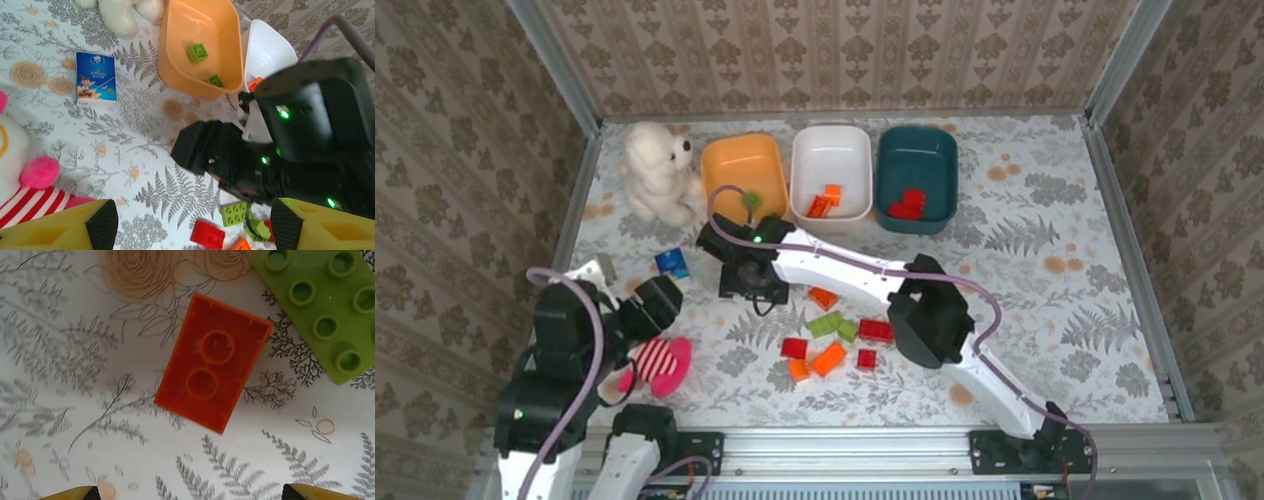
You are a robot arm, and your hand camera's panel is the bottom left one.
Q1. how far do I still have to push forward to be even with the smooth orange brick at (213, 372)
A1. about 1.2 in

